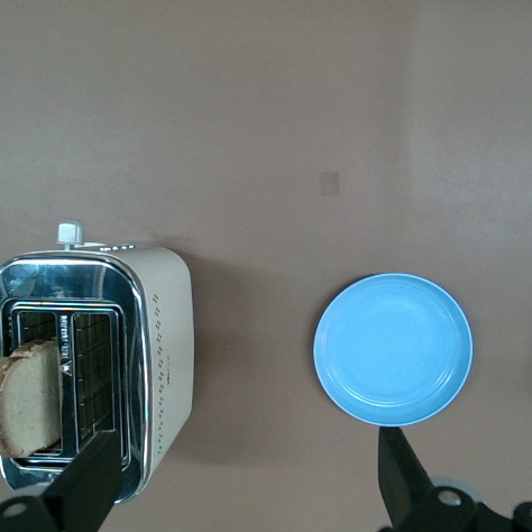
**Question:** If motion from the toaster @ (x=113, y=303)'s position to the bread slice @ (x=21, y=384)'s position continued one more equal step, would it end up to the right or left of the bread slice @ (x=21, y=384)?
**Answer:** Left.

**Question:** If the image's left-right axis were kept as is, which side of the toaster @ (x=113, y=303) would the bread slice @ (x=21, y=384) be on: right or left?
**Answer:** Left.

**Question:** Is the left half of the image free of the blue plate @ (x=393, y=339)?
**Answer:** Yes.

